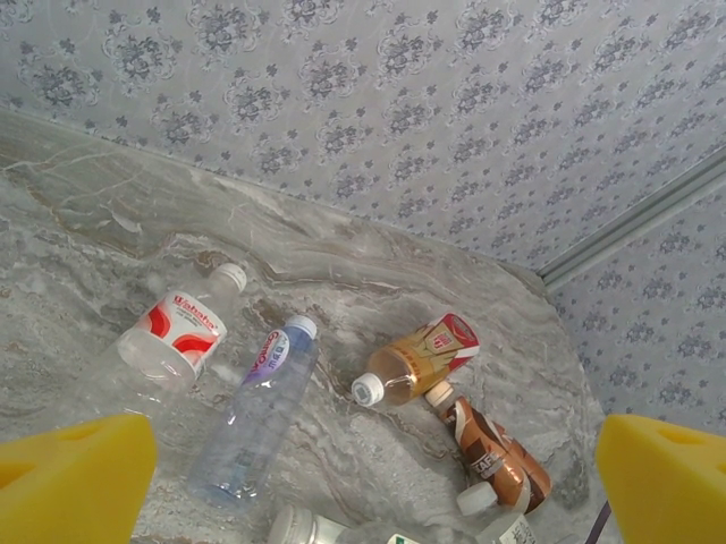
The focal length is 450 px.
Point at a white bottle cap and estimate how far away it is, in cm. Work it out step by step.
Location: (369, 391)
Edge pixels: (361, 375), (375, 404)
Size in pixels = √((375 − 361)² + (404 − 375)²) = 32 px
Physical size ≈ 3.1 cm
Distance = focal length × physical size / size in pixels = 450 × 3.1 / 32 = 43.6 cm
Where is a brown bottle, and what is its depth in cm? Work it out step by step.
Location: (404, 368)
Edge pixels: (400, 339), (427, 389)
Size in pixels = √((427 − 400)² + (389 − 339)²) = 57 px
Physical size ≈ 6.0 cm
Distance = focal length × physical size / size in pixels = 450 × 6.0 / 57 = 47.4 cm
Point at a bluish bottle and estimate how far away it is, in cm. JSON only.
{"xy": [230, 470], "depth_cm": 33.3}
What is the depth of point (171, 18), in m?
0.405
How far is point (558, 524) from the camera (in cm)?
55.5
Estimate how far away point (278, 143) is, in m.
0.547
